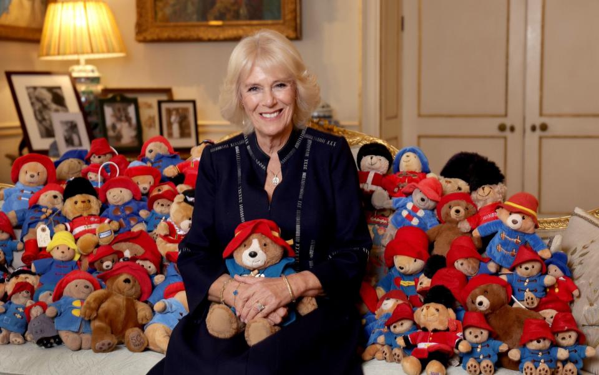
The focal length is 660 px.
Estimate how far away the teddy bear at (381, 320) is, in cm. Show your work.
Endpoints: (393, 290), (387, 361)
Real size ≈ 23.0 cm
Size in pixels = √((393 − 387)² + (361 − 290)²) = 71 px
Depth = focal length × real size ÷ size in pixels = 660 × 23.0 ÷ 71 = 213.8 cm
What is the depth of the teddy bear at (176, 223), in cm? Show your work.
Endpoints: (193, 189), (160, 253)
Real size ≈ 27.4 cm
Size in pixels = √((193 − 160)² + (253 − 189)²) = 72 px
Depth = focal length × real size ÷ size in pixels = 660 × 27.4 ÷ 72 = 251.2 cm
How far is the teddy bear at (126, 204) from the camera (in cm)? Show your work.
Endpoints: (123, 175), (123, 232)
Real size ≈ 22.6 cm
Size in pixels = 232 − 175 = 57 px
Depth = focal length × real size ÷ size in pixels = 660 × 22.6 ÷ 57 = 261.7 cm
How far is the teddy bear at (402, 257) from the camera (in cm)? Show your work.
Endpoints: (420, 229), (378, 297)
Real size ≈ 26.7 cm
Size in pixels = √((420 − 378)² + (297 − 229)²) = 80 px
Depth = focal length × real size ÷ size in pixels = 660 × 26.7 ÷ 80 = 220.3 cm
